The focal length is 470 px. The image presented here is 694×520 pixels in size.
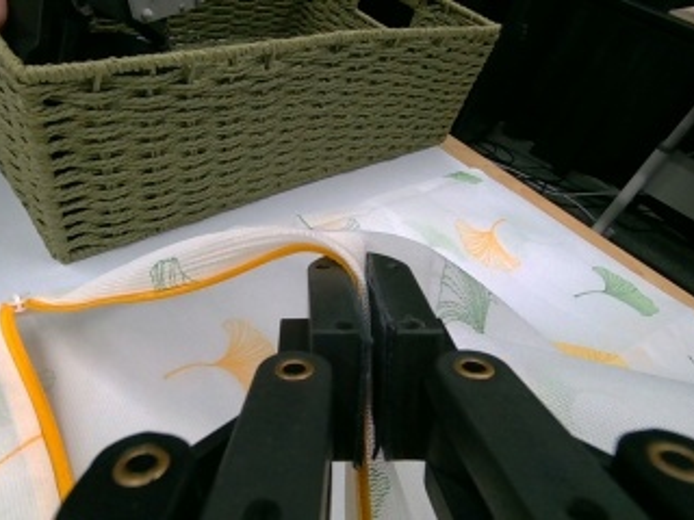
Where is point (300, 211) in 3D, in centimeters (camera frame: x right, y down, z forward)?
(-3.6, -3.7, 35.6)

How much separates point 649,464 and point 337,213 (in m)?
0.32

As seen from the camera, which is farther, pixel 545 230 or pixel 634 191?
pixel 634 191

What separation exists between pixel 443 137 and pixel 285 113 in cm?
22.1

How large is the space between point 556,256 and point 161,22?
13.77 inches

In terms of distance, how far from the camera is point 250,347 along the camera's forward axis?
0.26 metres

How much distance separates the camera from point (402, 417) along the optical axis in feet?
0.27

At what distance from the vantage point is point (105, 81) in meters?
0.21

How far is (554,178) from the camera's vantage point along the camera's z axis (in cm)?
201.8

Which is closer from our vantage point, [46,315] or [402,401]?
[402,401]

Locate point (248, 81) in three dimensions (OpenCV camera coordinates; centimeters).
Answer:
(-5.8, -10.4, 27.1)

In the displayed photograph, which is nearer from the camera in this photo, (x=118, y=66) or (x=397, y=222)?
(x=118, y=66)

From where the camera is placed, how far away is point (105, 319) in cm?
24.2

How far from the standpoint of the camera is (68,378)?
0.21 metres

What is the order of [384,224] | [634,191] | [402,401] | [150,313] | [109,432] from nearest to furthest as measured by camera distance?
[402,401] < [109,432] < [150,313] < [384,224] < [634,191]

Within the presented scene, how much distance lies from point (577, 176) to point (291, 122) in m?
1.99

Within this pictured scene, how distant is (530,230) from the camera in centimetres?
40.4

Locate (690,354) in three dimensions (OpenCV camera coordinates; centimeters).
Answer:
(24.2, 6.7, 34.8)

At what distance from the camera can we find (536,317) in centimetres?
33.3

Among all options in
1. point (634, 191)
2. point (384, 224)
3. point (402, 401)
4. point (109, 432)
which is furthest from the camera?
point (634, 191)

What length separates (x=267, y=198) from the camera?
356 mm

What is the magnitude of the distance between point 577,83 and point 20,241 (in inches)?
79.18

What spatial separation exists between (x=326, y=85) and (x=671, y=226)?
184.9cm
